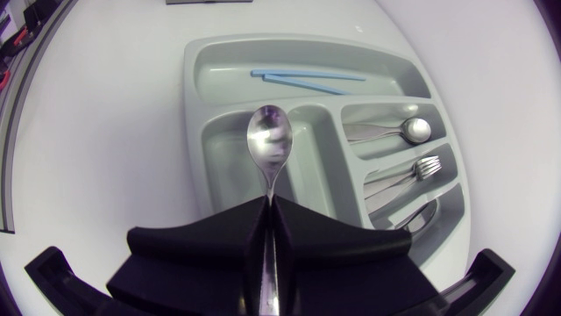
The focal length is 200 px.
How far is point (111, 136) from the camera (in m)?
0.142
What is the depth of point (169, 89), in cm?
17.5
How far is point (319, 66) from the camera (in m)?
0.237
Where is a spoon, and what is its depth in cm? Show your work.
Position in the image: (269, 130)
Edges: (251, 154), (289, 154)
Size in pixels = 289 - 251 = 38 px
True size ≈ 2.1 cm
Depth = focal length × true size / size in pixels = 200 × 2.1 / 38 = 11.1 cm
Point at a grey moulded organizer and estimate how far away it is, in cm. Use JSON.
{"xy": [331, 166], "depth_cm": 16.9}
